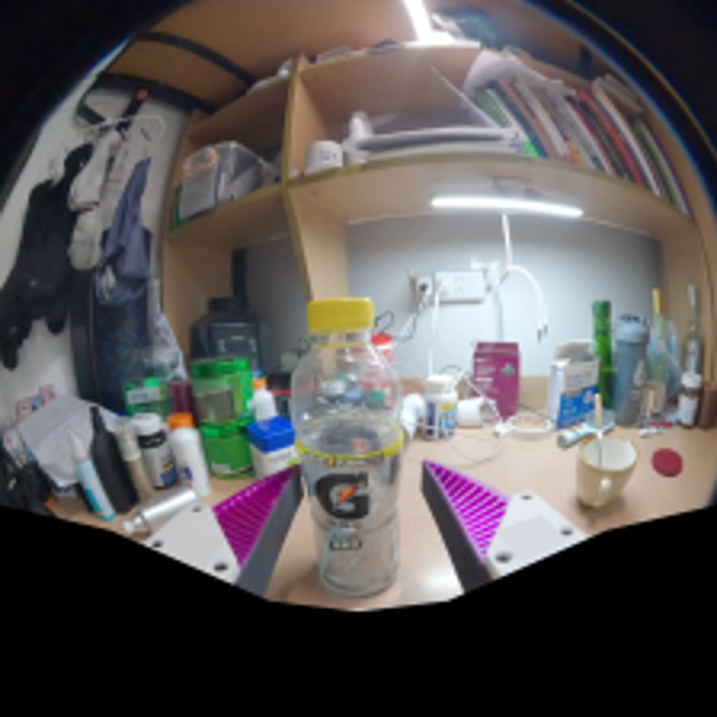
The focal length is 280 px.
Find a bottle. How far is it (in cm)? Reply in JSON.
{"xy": [350, 449], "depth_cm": 13.7}
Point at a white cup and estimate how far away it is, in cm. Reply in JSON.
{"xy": [321, 155], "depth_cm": 36.4}
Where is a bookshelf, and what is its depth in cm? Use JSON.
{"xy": [209, 248], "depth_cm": 67.8}
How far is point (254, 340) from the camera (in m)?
0.59
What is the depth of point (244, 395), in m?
0.36
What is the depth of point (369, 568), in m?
0.15
